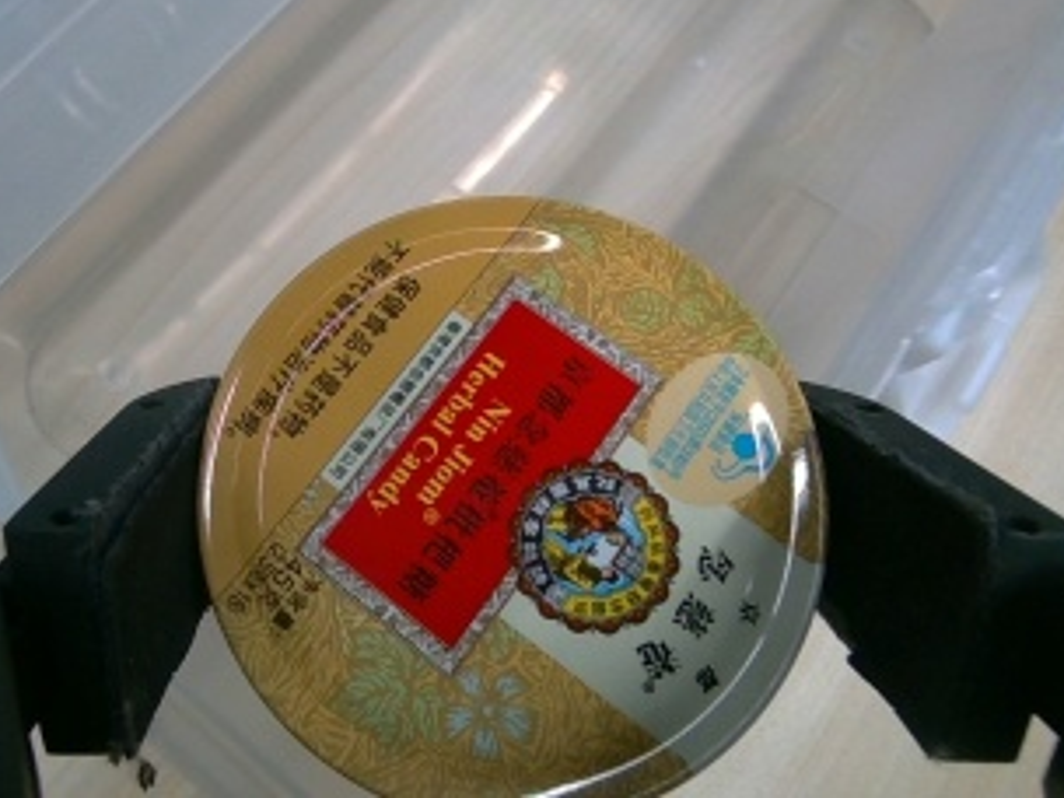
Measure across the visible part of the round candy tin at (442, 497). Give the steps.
Physical size ≈ 6.4 cm
Endpoints: (204, 497), (820, 497)
Size in the image = 820 − 204 = 616 px
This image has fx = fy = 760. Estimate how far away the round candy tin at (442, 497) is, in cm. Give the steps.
Depth = focal length × physical size / size in the image = 760 × 6.4 / 616 = 7.9 cm
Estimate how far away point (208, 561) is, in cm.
7.8
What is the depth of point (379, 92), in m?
0.262
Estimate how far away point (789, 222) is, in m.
0.250
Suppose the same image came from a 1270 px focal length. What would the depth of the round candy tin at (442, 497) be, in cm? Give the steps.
Depth = focal length × physical size / size in the image = 1270 × 6.4 / 616 = 13.2 cm
